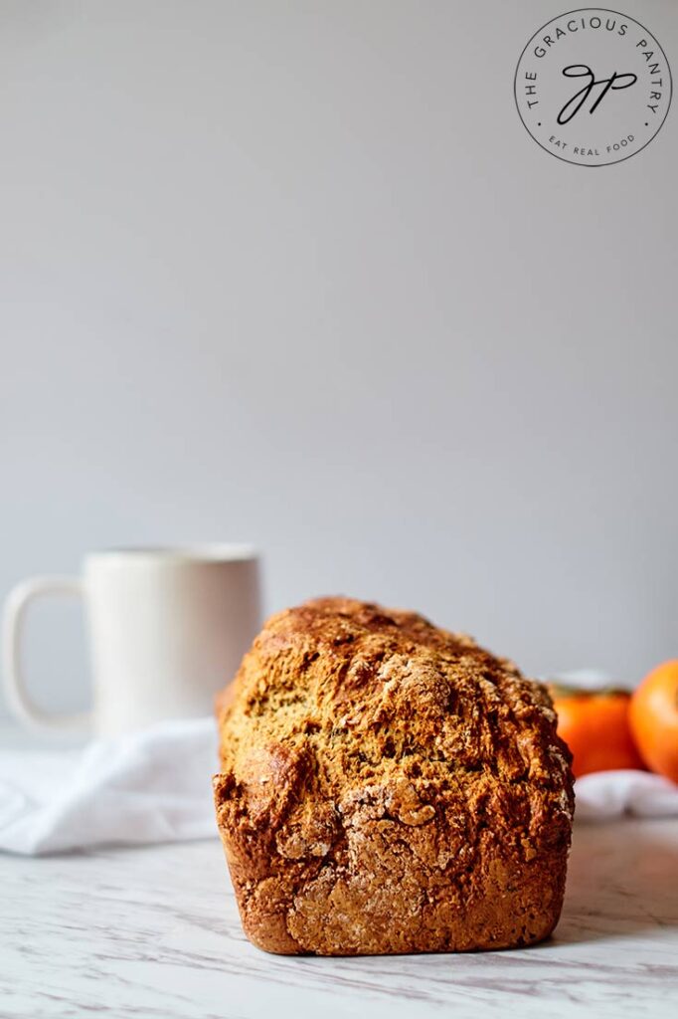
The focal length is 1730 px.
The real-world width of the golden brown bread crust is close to 5.1 inches.
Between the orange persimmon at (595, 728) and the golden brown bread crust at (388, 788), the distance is 8.9 inches.
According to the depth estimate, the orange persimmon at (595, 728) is 31.4 inches from the camera.
